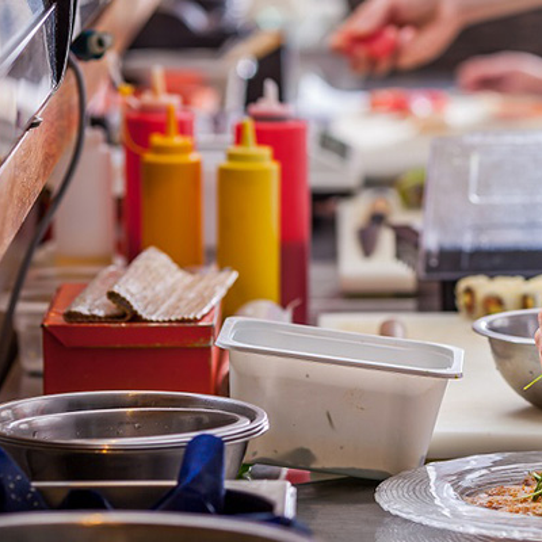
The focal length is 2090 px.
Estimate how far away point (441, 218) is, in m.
2.29
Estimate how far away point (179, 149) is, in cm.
201.8
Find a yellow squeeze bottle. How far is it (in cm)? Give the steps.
Pixel: (248, 221)
Edge pixels: (247, 118), (249, 300)
Apparent size = √((249 − 247)² + (300 − 118)²) = 182 px
Actual size ≈ 17.0 cm
Depth = focal length × actual size ÷ apparent size = 2090 × 17.0 ÷ 182 = 195.2 cm
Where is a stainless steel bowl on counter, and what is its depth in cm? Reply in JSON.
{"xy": [115, 431], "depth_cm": 144.8}
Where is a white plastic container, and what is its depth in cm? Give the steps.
Pixel: (339, 396)
Edge pixels: (231, 374), (436, 415)
Apparent size = √((436 − 231)² + (415 − 374)²) = 209 px
Actual size ≈ 15.6 cm
Depth = focal length × actual size ÷ apparent size = 2090 × 15.6 ÷ 209 = 156.0 cm
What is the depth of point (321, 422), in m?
1.55
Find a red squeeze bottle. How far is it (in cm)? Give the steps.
Pixel: (290, 191)
Edge pixels: (271, 80), (304, 321)
Apparent size = √((304 − 271)² + (321 − 80)²) = 243 px
Actual size ≈ 24.5 cm
Depth = focal length × actual size ÷ apparent size = 2090 × 24.5 ÷ 243 = 210.7 cm
